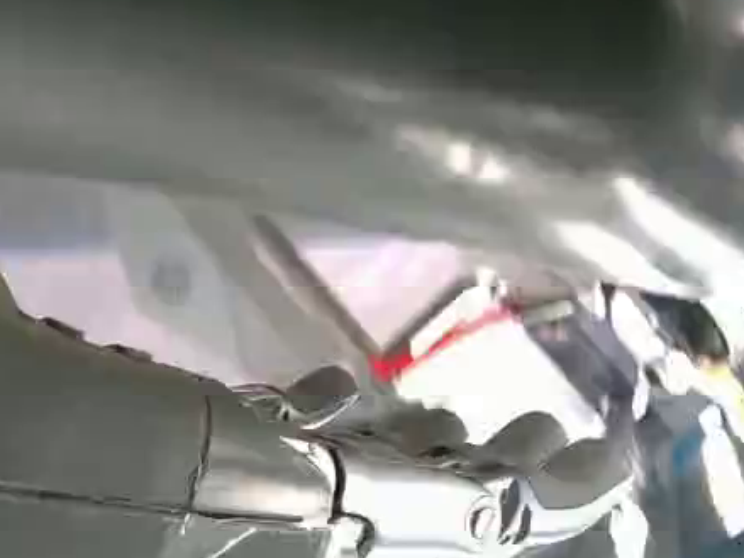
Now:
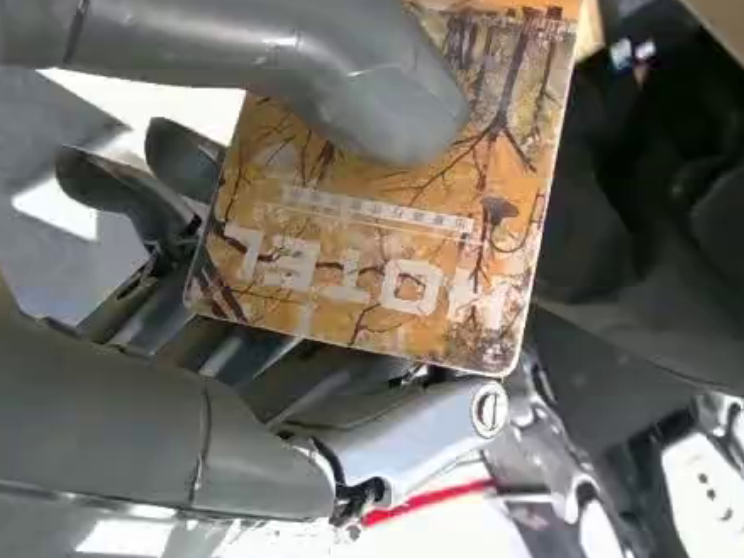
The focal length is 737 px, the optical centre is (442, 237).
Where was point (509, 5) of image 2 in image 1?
out of view
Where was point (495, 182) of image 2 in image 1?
out of view
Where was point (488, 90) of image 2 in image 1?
out of view
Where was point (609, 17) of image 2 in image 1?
out of view
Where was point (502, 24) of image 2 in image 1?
out of view
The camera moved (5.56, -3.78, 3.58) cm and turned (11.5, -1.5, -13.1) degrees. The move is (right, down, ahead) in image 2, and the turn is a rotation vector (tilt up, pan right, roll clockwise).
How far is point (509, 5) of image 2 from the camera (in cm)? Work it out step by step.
In image 1: out of view, so can't triangulate
Estimated depth ~ 12.3 cm
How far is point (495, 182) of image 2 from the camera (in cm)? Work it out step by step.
In image 1: out of view, so can't triangulate
Estimated depth ~ 12.0 cm
